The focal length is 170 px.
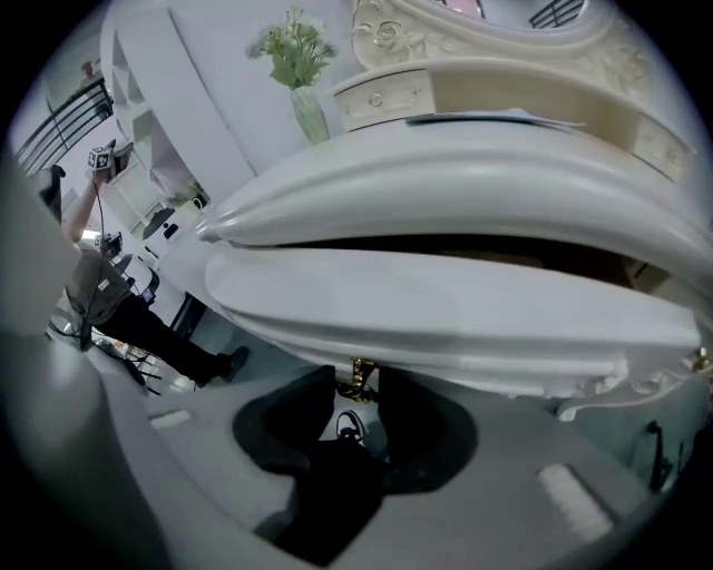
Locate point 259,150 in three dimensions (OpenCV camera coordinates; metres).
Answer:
(-0.435, -0.588, 0.563)

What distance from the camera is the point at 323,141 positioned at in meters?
0.295

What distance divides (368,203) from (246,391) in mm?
1264

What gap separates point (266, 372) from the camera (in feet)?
2.915

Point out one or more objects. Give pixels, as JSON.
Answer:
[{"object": "small gold drawer handle", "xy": [358, 381]}]

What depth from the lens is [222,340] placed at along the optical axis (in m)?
1.197

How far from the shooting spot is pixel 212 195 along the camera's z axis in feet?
1.780

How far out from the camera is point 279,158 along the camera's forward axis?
57.2 cm

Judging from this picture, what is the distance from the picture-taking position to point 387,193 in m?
0.057

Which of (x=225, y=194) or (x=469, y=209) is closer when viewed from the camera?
(x=469, y=209)

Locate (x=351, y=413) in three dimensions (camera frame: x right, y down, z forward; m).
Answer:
(-0.028, 0.560, 0.625)

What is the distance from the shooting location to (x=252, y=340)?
1.092m

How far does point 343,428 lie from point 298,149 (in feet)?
3.715

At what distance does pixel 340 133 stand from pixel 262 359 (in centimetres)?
120.6

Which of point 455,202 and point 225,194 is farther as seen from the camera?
point 225,194

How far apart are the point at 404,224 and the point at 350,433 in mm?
824

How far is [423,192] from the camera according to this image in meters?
0.052

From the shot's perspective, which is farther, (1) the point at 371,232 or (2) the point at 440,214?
(1) the point at 371,232
